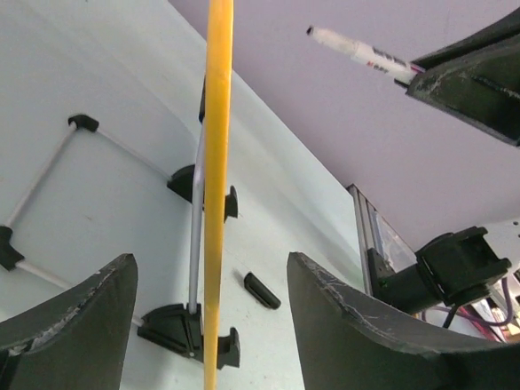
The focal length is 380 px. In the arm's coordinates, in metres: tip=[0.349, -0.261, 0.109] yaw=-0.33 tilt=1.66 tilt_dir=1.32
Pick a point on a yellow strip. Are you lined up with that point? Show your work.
Yellow strip: at (216, 122)
Where the gripper would land if it went straight down: (79, 363)
Error right in the picture ≈ -0.040 m, after correcting for the viewing angle (in raw pixels, the point is right of the landing spot)
Error up in the picture ≈ -0.005 m, after correcting for the viewing angle (in raw pixels, the point is above the landing spot)
Picture right, in the arm's axes = (cos(yaw), sin(yaw)) = (cos(-0.33), sin(-0.33)) = (0.946, -0.324)
Picture up, in the arm's axes = (-sin(yaw), cos(yaw)) = (0.324, 0.946)
Move = error right × picture right + error up × picture up = -0.040 × (0.946, -0.324) + (-0.005) × (0.324, 0.946) = (-0.039, 0.008) m
New position = tip + move = (0.349, -0.261) + (-0.039, 0.008) = (0.310, -0.253) m
Distance to move = √((-0.039)² + 0.008²) = 0.040 m
Lined up (within 0.02 m)? 0.040 ≥ 0.02, so no
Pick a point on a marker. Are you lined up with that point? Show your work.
Marker: at (366, 53)
Where the gripper would land if it went straight down: (79, 363)
Error right in the picture ≈ 0.043 m
Error up in the picture ≈ 0.122 m
Picture right, in the arm's axes = (cos(yaw), sin(yaw)) = (cos(-0.33), sin(-0.33)) = (0.946, -0.324)
Picture up, in the arm's axes = (-sin(yaw), cos(yaw)) = (0.324, 0.946)
Move = error right × picture right + error up × picture up = 0.043 × (0.946, -0.324) + 0.122 × (0.324, 0.946) = (0.080, 0.101) m
New position = tip + move = (0.349, -0.261) + (0.080, 0.101) = (0.429, -0.160) m
Distance to move = √(0.080² + 0.101²) = 0.129 m
Lined up (within 0.02 m)? 0.129 ≥ 0.02, so no
